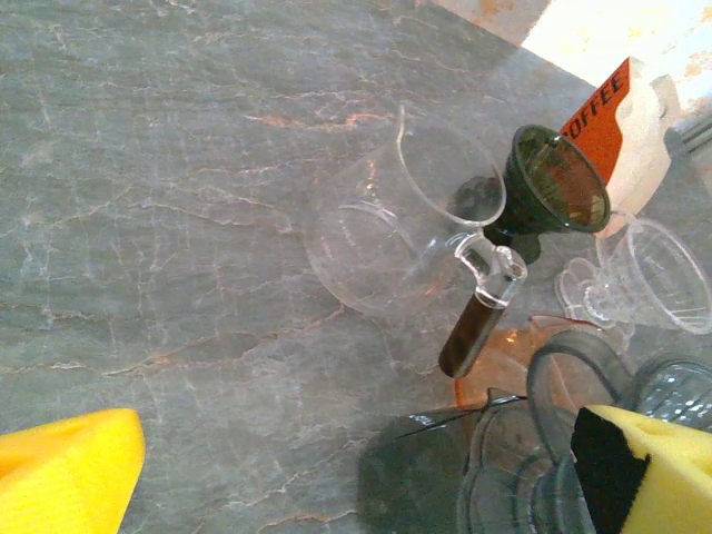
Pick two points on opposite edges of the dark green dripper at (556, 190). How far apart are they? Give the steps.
Physical size: about 10.9 cm
Edges: (536, 259), (571, 143)
Size in the image = sqrt((571 - 536)^2 + (259 - 143)^2) = 121 px
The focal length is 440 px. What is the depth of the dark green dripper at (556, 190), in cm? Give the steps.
Distance = focal length * physical size / size in the image = 440 * 10.9 / 121 = 39.6 cm
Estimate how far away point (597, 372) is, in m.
0.145
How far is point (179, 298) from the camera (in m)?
0.259
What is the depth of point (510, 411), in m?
0.200
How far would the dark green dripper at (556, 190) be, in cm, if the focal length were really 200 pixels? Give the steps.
Distance = focal length * physical size / size in the image = 200 * 10.9 / 121 = 18.0 cm
